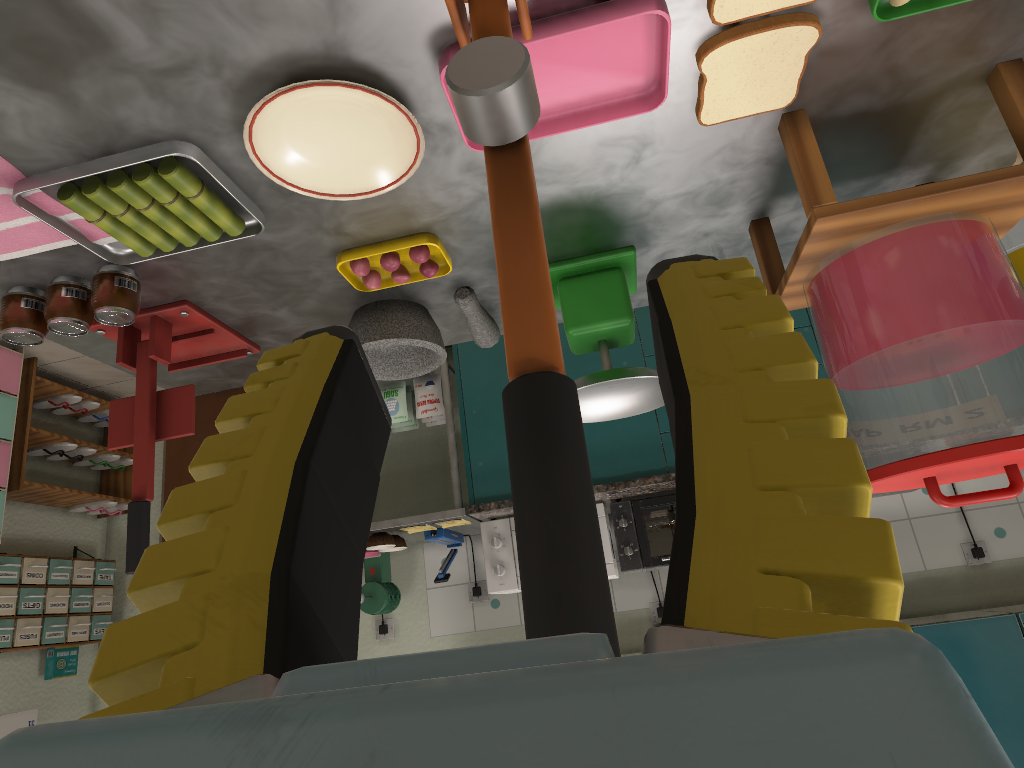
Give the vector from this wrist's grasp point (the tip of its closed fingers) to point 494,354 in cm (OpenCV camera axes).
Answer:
(-6.6, -10.8, 234.6)

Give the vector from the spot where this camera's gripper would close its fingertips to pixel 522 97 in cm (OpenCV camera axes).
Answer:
(0.4, -10.0, 9.8)

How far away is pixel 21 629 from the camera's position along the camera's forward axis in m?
2.521

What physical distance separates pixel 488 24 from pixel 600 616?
254 millimetres

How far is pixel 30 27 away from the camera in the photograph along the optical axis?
49.5cm

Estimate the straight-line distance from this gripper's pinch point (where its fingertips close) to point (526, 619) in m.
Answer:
0.073

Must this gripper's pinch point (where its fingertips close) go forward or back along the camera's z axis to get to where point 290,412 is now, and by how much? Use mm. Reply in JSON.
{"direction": "back", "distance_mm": 27}

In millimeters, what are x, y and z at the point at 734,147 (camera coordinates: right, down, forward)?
(255, -271, 744)

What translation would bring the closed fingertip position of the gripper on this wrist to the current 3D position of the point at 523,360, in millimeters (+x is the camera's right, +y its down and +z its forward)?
(4, -3, 65)

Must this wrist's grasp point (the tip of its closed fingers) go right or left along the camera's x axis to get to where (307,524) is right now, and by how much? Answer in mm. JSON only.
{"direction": "left", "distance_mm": 29}

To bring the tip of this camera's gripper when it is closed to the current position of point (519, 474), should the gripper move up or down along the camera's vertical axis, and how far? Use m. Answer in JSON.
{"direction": "down", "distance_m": 0.031}

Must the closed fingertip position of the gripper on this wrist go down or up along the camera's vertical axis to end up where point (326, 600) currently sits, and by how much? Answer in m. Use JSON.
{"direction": "down", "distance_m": 0.036}

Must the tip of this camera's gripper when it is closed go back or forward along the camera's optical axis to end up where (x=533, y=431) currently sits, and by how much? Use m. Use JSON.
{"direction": "forward", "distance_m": 0.048}

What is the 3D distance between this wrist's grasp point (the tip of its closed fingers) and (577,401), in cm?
6.3

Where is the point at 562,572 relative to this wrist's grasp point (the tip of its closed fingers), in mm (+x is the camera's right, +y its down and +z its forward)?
(14, 53, 27)

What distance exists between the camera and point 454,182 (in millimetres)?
738

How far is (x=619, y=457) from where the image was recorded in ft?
7.474

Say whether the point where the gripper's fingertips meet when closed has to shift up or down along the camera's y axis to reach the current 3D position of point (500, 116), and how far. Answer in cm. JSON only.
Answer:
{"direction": "up", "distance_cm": 9.4}
